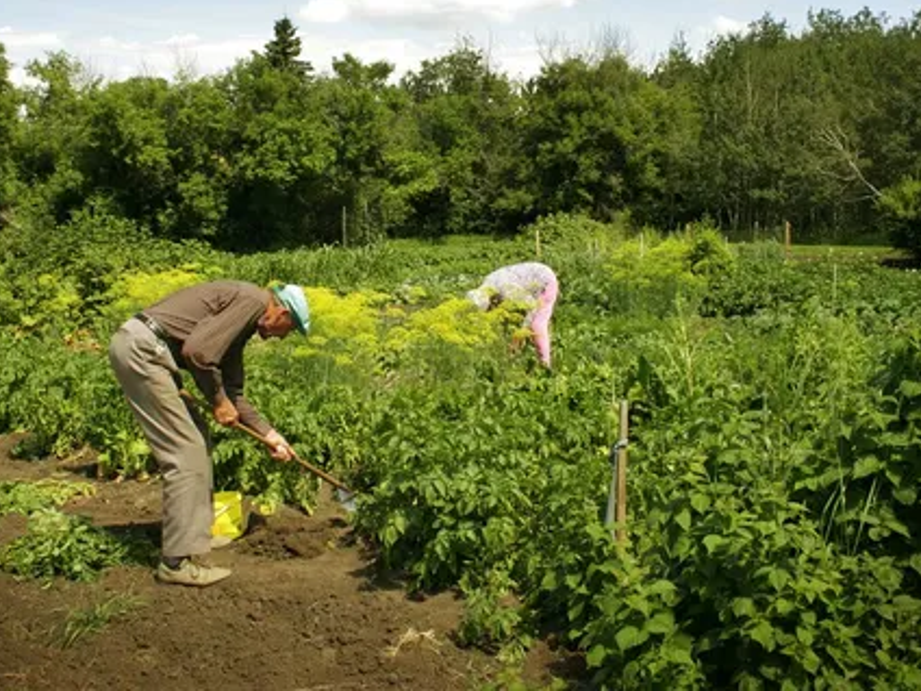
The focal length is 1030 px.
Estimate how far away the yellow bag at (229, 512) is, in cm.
670.7
